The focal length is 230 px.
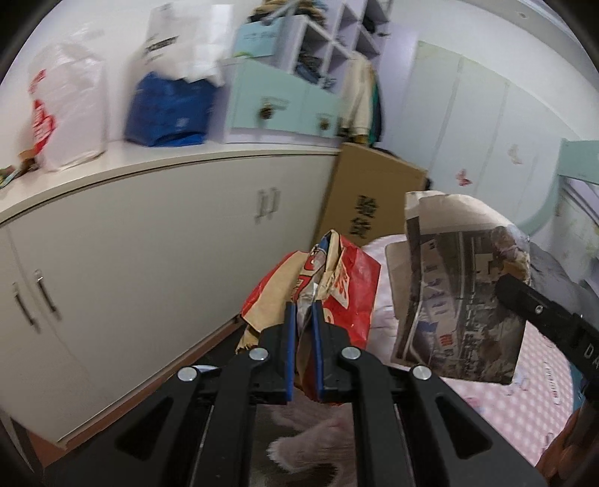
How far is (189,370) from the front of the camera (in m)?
0.064

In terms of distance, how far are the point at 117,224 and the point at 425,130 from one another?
181.9cm

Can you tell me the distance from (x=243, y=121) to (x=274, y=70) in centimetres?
22.7

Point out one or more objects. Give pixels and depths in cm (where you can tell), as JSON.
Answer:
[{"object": "white-and-red plastic bag", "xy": [67, 109]}, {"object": "crumpled red-and-tan paper bag", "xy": [337, 284], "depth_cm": 14.7}, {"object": "blue bag", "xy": [168, 109], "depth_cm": 45.8}]

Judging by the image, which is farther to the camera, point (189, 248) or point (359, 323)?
point (189, 248)

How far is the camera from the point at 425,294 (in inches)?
6.37

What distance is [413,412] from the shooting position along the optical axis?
52mm

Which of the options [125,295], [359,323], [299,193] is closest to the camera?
[359,323]

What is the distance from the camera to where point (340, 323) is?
0.136 metres

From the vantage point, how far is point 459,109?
1.143 m

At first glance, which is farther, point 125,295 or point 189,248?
point 189,248

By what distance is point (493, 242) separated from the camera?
0.379 feet

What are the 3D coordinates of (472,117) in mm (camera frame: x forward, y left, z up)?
(1111, -1240, 957)

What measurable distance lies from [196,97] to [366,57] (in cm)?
148.3

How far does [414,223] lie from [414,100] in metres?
1.725

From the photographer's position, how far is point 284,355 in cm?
8.0

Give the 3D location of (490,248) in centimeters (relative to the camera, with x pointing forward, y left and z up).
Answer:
(11.7, -12.9, 0.1)

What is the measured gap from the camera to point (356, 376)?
6.7cm
